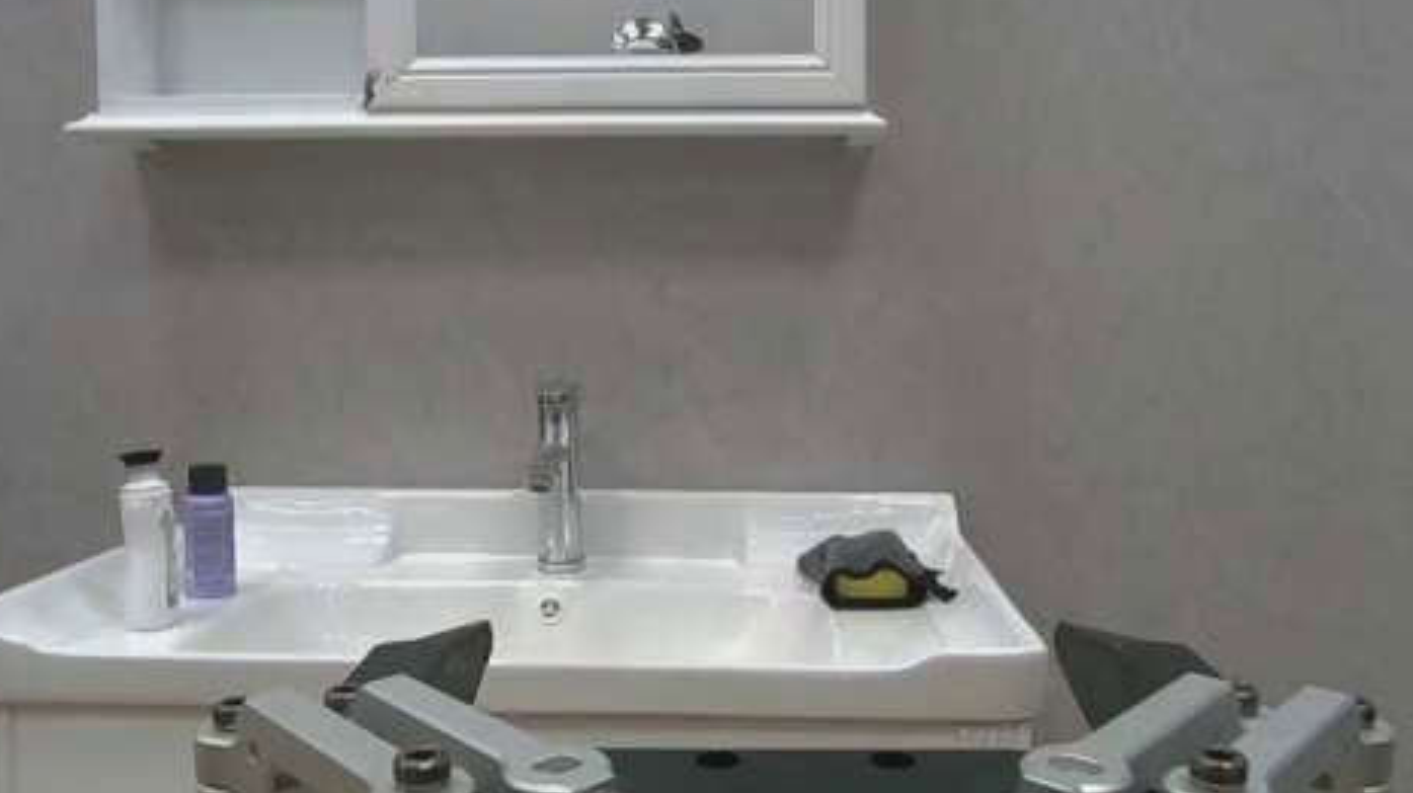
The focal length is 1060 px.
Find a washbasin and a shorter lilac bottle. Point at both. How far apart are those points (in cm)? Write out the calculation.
Washbasin: at (688, 621), depth ≈ 97.6 cm
Shorter lilac bottle: at (208, 502), depth ≈ 94.1 cm
Difference in the image plane ≈ 44.7 cm
Depth difference = 97.6 - 94.1 = 3.5 cm
Distance = √(difference in the image plane² + depth difference²) = √(44.7² + 3.5²) = 44.8 cm
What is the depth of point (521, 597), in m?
1.008
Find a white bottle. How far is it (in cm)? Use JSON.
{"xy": [147, 514], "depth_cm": 85.1}
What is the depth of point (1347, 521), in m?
1.085
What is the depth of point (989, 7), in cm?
107.5
